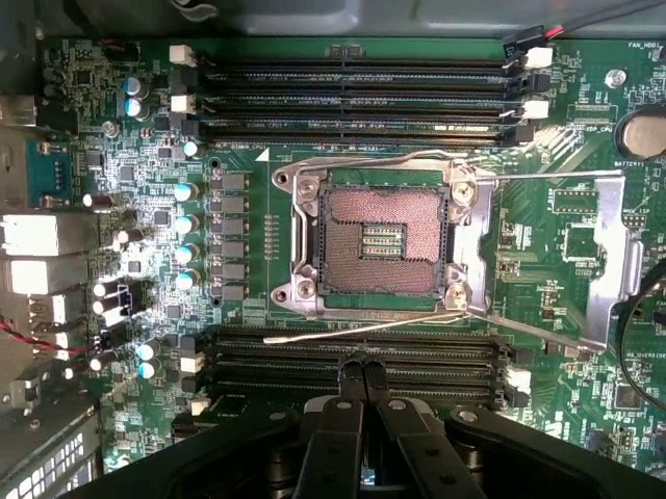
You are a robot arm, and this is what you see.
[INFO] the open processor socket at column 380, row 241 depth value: 19.0 cm
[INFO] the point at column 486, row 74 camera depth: 17.6 cm
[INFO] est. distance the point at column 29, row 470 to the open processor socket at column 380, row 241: 17.5 cm
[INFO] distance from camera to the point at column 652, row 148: 17.5 cm
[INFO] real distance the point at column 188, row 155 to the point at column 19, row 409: 13.9 cm
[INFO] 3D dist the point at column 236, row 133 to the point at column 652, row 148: 18.2 cm
